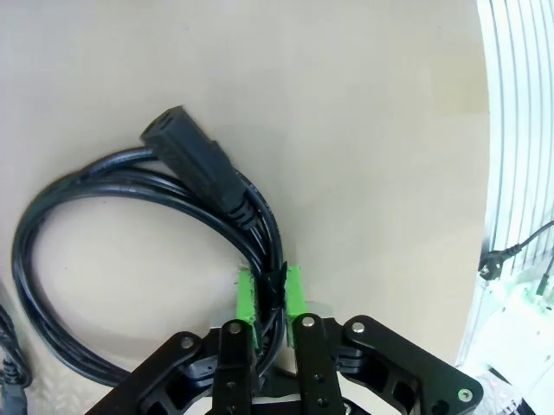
Prompt: Tell me if the spot at <345, 97> is nearer to the camera than 32 cm. (yes/no)
Response: Yes

Prompt: how far away is the spot at <27, 204> from the camera in this shot
Answer in centimetres.
Response: 13.1 cm

Prompt: Not the pixel distance, the real one: how far is the spot at <90, 277> from the spot at <345, 97>, in centimetres?
Response: 16.4 cm

